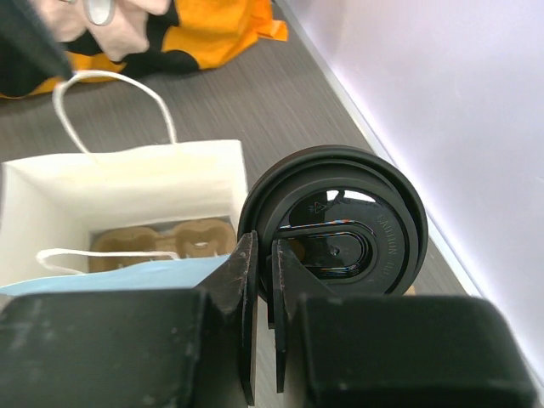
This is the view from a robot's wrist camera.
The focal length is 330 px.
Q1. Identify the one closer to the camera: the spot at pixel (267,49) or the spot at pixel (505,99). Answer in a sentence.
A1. The spot at pixel (505,99) is nearer the lens.

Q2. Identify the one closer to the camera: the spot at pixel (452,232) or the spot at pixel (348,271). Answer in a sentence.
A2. The spot at pixel (348,271) is nearer the lens.

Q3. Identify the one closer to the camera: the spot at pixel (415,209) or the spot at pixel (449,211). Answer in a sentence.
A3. The spot at pixel (415,209) is nearer the lens.

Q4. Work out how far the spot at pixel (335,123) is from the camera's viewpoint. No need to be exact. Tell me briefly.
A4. 69cm or so.

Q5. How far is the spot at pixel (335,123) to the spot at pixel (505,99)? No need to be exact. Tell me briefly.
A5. 30cm or so.

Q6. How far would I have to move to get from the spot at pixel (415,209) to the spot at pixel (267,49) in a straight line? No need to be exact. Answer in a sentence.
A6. I get 68cm.

